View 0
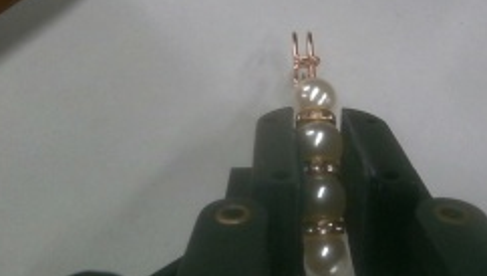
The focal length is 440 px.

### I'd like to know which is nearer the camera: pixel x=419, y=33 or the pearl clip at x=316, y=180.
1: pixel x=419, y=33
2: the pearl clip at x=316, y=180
2

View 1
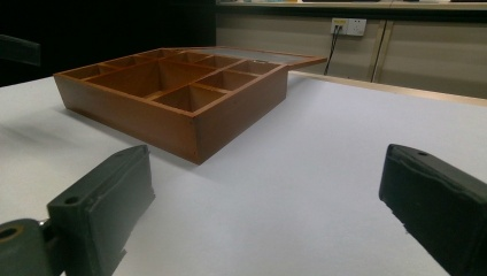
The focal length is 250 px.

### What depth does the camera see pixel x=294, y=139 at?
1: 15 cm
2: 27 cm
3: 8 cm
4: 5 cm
2

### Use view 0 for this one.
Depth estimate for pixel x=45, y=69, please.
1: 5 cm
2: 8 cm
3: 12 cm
3

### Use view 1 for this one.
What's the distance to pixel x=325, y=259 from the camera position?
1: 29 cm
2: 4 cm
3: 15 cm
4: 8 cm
3

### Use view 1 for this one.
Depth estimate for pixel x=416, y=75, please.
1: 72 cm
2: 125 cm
2

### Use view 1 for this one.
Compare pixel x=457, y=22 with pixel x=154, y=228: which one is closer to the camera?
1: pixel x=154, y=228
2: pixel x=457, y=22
1

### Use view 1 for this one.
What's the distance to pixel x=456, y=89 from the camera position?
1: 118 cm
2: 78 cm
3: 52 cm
1

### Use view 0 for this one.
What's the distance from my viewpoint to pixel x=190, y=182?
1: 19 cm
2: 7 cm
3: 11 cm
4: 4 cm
3

